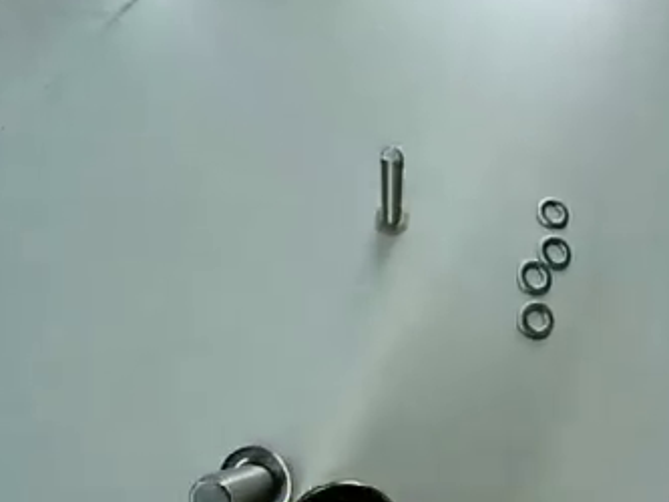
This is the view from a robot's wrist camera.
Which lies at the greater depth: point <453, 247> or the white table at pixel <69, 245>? the white table at pixel <69, 245>
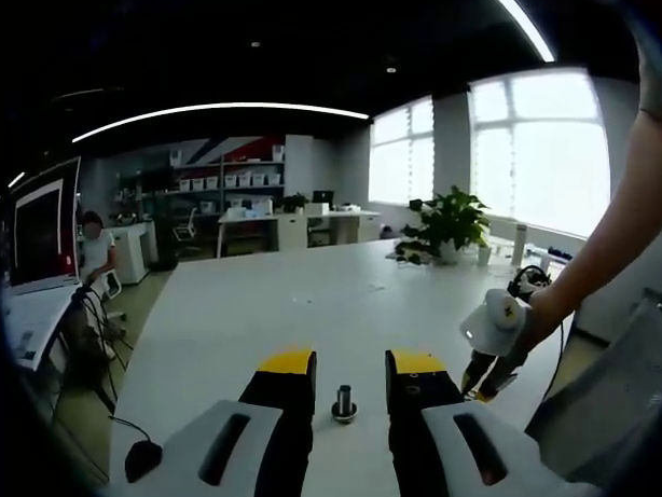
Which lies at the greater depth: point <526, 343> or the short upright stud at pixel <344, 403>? the short upright stud at pixel <344, 403>
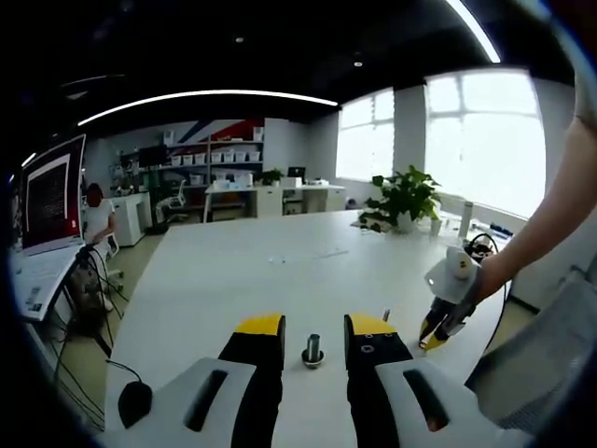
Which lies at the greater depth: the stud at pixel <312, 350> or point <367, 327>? the stud at pixel <312, 350>
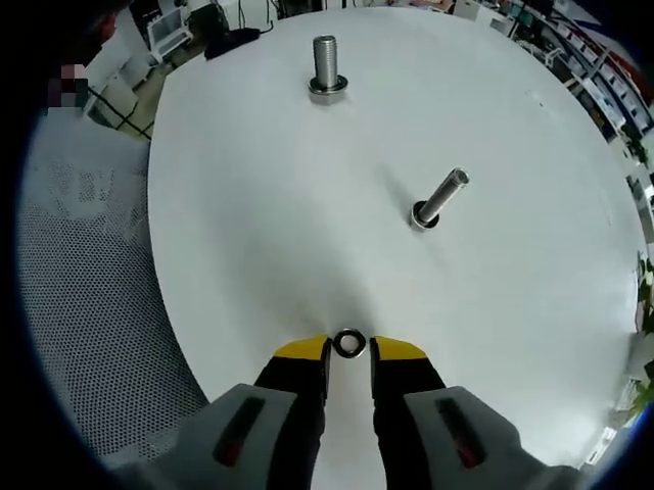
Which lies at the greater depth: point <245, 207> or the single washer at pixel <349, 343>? point <245, 207>
